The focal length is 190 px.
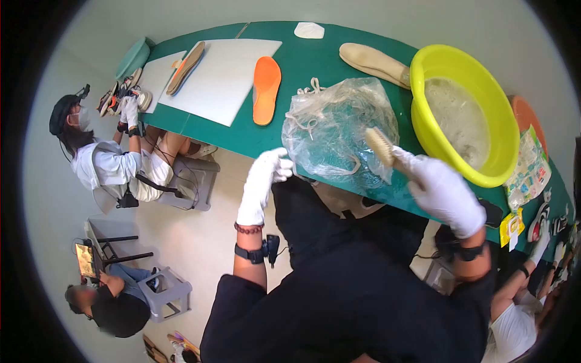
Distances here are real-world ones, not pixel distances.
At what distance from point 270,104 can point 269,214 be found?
0.39m

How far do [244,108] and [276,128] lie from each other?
5.38 inches

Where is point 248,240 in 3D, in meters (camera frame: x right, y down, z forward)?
(-0.116, 0.124, 0.354)

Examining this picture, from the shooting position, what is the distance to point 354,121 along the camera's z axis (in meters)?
0.47

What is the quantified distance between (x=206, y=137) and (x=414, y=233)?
767 millimetres

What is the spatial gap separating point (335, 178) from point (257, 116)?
0.28 meters

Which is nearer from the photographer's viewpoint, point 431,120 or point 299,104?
point 431,120

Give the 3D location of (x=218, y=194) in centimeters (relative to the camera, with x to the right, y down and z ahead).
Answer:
(-66.0, 11.1, 129.7)

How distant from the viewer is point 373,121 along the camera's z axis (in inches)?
18.44

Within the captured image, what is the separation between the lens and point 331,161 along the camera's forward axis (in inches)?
18.62

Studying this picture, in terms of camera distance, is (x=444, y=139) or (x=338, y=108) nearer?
(x=444, y=139)

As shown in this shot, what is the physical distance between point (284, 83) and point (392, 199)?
0.46 meters

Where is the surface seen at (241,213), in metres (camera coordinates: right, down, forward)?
(-0.128, 0.069, 0.353)

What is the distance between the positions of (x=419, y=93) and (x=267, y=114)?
392 mm

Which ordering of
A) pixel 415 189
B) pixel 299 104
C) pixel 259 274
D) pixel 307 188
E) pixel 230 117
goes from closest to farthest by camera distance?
pixel 415 189, pixel 259 274, pixel 299 104, pixel 230 117, pixel 307 188

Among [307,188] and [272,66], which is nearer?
[272,66]

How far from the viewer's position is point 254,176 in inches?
14.37

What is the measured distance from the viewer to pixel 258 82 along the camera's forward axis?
0.51 metres

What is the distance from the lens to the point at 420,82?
294 mm

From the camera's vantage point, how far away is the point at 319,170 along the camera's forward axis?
472mm

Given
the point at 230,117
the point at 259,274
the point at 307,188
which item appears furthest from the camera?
the point at 307,188

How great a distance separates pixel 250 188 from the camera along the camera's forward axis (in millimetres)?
359

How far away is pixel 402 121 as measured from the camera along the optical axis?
46.1cm
